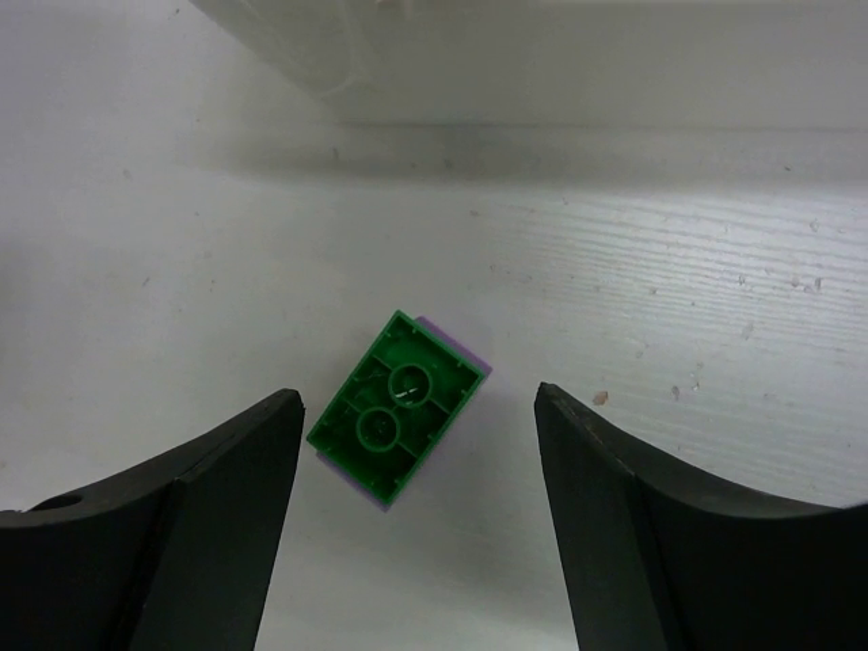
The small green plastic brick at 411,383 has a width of 3.1cm.
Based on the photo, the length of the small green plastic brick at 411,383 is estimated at 4.7cm.
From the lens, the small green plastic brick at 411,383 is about 15.7cm away.
